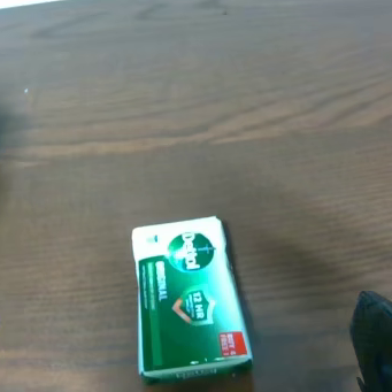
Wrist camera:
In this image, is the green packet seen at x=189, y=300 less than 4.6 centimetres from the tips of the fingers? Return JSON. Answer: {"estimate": false}
